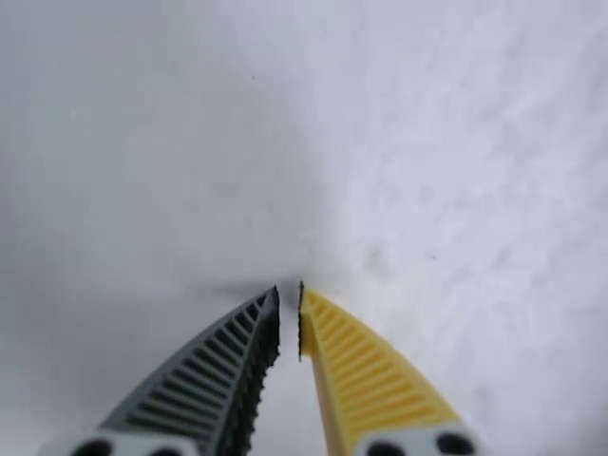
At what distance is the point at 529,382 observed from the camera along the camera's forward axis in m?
0.14

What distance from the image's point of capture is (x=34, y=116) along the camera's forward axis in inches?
4.79

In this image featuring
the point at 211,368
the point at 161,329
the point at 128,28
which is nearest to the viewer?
the point at 211,368

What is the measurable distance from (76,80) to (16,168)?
32 millimetres

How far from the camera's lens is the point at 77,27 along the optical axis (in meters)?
0.12

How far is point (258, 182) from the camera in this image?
4.88 inches

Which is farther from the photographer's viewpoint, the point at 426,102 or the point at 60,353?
the point at 60,353

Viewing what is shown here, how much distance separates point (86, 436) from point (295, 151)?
0.08 m

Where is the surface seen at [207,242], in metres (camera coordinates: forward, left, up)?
(0.129, 0.029, -0.004)

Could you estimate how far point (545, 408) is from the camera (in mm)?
137

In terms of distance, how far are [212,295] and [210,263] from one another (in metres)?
0.01

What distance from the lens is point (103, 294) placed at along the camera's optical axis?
0.14 m

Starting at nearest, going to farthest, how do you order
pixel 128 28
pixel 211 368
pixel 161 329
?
pixel 211 368 < pixel 128 28 < pixel 161 329

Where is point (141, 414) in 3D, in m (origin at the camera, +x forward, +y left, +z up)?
(0.080, 0.030, -0.034)

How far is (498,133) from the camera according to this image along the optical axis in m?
0.12

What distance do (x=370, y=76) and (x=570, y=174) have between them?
0.200 feet

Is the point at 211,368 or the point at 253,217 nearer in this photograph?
the point at 211,368

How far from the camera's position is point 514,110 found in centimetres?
11.5

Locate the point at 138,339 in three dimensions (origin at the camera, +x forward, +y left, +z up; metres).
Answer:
(0.139, 0.053, -0.036)

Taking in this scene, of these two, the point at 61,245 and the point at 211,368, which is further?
the point at 61,245

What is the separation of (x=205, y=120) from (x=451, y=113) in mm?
68

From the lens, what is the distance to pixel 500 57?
0.370ft

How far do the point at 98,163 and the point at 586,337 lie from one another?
6.05 inches
